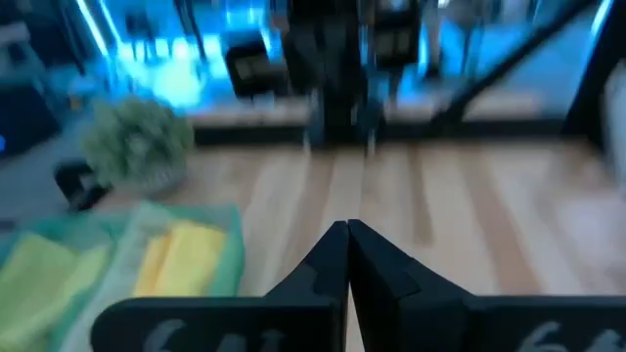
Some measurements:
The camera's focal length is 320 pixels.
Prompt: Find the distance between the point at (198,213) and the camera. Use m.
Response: About 0.322 m.

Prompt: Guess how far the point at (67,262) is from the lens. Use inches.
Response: Its depth is about 13.6 in.

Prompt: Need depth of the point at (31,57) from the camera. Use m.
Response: 2.984 m from the camera.

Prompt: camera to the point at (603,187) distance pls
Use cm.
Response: I'd say 37.1 cm.

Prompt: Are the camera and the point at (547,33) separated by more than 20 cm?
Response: Yes

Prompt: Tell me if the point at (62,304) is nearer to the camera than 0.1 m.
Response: No

